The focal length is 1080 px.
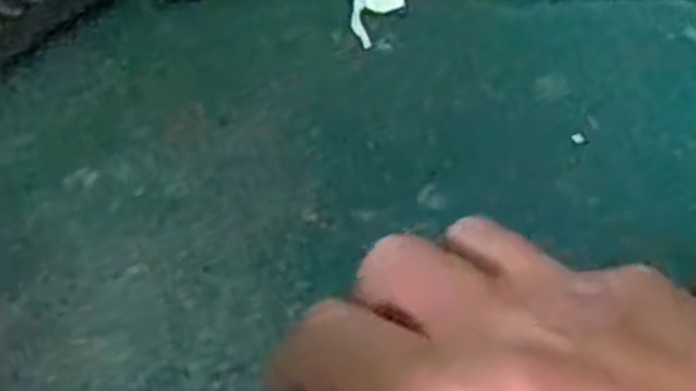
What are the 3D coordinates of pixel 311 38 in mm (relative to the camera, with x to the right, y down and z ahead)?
(-15, -65, 439)

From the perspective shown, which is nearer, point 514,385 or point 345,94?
point 514,385

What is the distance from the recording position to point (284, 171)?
1.294ft

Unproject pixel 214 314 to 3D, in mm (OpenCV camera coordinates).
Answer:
(-43, 38, 357)

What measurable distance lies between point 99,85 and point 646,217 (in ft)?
0.693

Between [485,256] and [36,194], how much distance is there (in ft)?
0.637

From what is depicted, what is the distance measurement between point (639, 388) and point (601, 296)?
1.11 inches

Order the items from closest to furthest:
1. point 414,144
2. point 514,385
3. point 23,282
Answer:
1. point 514,385
2. point 23,282
3. point 414,144

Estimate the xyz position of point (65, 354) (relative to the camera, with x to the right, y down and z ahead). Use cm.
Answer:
(-8.9, 5.0, 34.9)

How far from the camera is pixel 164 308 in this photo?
358 mm

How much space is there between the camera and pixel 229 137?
40.5 centimetres

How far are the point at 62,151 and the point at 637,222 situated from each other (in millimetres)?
209

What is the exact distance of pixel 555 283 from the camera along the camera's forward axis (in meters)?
0.238

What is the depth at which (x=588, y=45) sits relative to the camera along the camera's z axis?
435 millimetres

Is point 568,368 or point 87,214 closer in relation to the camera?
point 568,368

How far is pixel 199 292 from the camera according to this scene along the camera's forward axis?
1.187 ft

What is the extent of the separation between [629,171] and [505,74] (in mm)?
64

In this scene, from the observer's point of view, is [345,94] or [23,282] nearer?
[23,282]

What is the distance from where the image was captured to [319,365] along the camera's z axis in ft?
0.773

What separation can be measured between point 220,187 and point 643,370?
0.679 ft

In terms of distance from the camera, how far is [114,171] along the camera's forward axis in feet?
1.287

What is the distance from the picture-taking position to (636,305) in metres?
0.232

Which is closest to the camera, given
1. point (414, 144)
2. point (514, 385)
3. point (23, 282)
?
point (514, 385)
